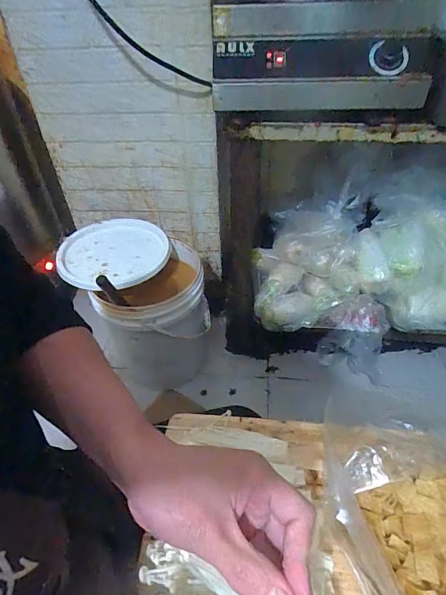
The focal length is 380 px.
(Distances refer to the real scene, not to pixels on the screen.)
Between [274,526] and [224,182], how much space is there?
114.4cm

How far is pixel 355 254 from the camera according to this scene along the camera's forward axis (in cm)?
116.1

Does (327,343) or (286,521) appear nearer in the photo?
(286,521)

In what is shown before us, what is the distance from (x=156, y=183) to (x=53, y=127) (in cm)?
33.9

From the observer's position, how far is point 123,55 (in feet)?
2.792

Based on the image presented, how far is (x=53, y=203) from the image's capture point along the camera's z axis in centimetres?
133.1

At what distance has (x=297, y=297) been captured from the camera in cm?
115.3

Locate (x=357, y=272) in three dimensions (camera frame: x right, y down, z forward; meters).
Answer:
(0.420, -0.077, 1.175)

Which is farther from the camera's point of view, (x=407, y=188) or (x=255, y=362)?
(x=255, y=362)

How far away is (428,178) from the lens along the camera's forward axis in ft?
3.705

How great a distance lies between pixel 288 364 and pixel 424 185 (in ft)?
2.461

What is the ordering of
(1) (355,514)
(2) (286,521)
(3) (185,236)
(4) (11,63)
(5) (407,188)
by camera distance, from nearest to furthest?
(2) (286,521)
(1) (355,514)
(4) (11,63)
(5) (407,188)
(3) (185,236)

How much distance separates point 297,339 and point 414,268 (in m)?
0.499

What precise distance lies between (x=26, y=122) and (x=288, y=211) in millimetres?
875

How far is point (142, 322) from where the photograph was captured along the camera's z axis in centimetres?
105.2

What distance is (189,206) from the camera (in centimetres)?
132.6

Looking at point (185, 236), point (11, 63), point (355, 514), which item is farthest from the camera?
point (185, 236)

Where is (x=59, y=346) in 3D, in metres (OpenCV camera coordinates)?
(-0.153, 0.046, 0.351)

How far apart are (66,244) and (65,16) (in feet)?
2.032

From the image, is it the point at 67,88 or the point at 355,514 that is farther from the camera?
the point at 67,88

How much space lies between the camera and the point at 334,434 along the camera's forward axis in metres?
0.589

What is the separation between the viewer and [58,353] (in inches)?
13.73

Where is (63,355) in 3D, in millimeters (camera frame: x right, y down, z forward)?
(-148, 54, 349)
